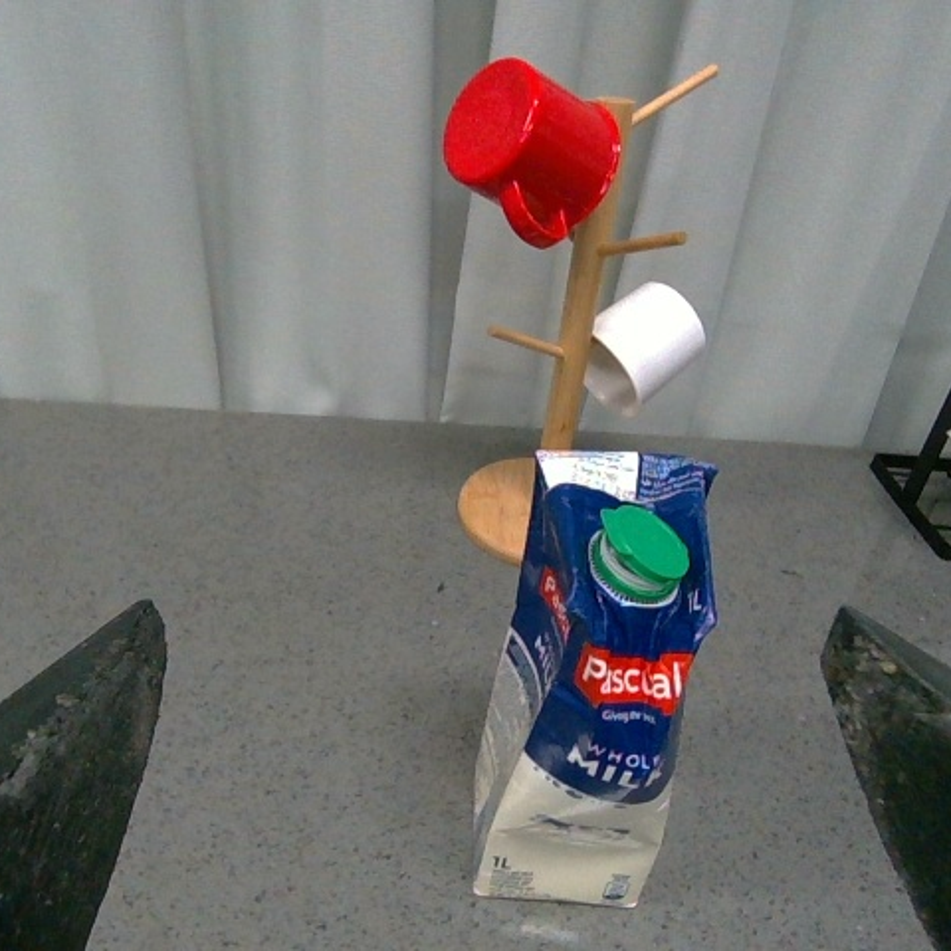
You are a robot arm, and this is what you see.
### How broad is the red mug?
3.6 in

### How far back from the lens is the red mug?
15.3 in

